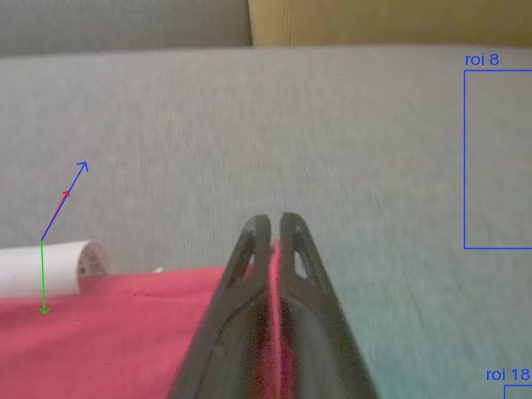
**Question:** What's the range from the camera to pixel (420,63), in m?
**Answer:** 0.261

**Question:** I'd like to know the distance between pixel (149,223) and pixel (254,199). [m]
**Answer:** 0.043

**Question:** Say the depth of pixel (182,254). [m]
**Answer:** 0.152

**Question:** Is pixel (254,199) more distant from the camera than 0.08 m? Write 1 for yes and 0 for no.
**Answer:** 1

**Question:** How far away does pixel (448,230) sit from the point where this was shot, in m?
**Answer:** 0.167

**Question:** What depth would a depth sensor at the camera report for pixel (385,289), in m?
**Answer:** 0.149

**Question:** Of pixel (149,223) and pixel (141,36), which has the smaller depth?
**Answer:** pixel (149,223)

